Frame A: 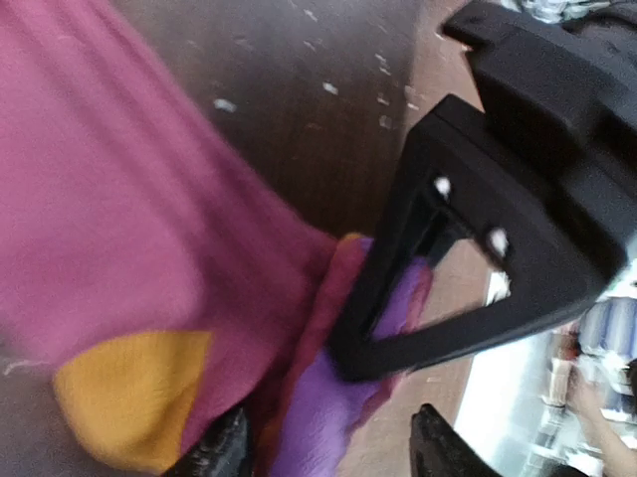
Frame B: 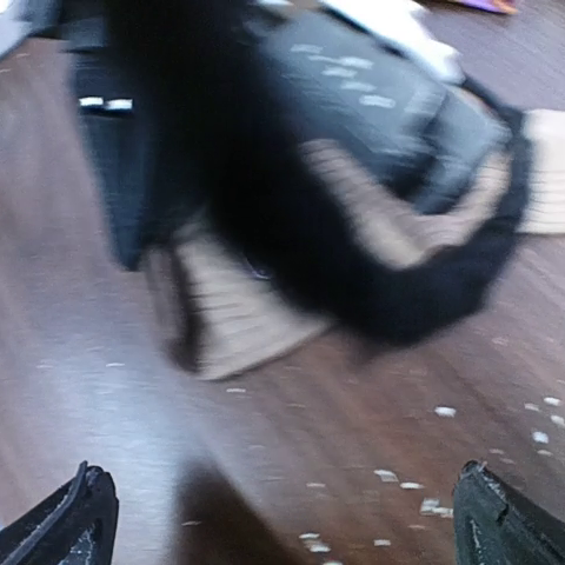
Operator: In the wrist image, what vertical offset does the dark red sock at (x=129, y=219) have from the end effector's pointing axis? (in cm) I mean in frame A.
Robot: It's 6.4 cm up.
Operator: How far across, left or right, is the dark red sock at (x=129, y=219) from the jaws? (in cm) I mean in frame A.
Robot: Close to 4.8 cm left.
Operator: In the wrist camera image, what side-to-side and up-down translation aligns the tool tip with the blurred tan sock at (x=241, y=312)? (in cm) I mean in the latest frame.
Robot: 1.5 cm left and 1.7 cm up in the gripper's own frame.
